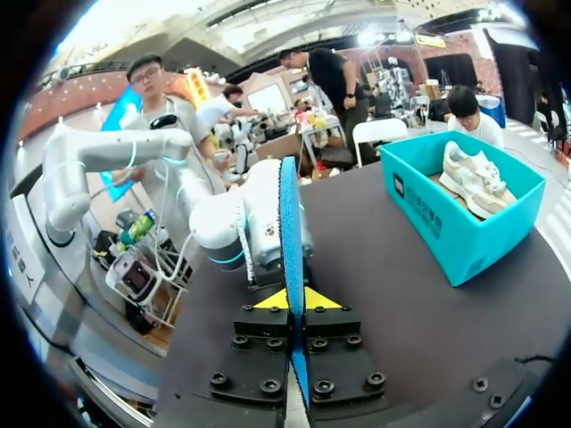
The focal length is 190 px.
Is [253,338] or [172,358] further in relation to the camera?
[172,358]

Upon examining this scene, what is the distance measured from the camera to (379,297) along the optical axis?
283mm

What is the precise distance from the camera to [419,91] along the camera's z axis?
120.76 inches

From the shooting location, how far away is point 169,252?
1652 mm

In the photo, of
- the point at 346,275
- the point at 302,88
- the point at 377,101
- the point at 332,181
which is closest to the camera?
the point at 346,275

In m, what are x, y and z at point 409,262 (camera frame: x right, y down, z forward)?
(0.213, 0.083, 0.310)

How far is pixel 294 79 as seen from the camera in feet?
17.55

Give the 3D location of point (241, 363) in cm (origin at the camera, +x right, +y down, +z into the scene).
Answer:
(-2.2, 5.6, 5.5)

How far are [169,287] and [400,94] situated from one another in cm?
531.1

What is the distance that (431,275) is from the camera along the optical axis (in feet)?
0.87

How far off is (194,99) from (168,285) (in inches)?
176.22

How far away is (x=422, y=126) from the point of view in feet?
8.42

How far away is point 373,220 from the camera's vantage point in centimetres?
44.4

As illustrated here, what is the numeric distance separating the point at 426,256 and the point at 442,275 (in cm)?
5.4

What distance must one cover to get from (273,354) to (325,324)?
0.087 feet

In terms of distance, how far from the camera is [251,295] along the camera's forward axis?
1.288ft

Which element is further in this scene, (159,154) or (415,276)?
(159,154)

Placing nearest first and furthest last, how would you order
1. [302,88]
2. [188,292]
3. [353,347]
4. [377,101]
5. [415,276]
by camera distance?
[353,347], [415,276], [188,292], [377,101], [302,88]

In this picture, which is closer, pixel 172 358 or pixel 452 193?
pixel 172 358

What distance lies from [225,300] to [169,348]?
22.2cm

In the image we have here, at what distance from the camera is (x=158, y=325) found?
1.29 metres

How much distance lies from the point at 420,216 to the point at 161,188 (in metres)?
0.83

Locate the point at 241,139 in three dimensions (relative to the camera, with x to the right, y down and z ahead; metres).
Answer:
(-0.967, -1.358, 2.897)
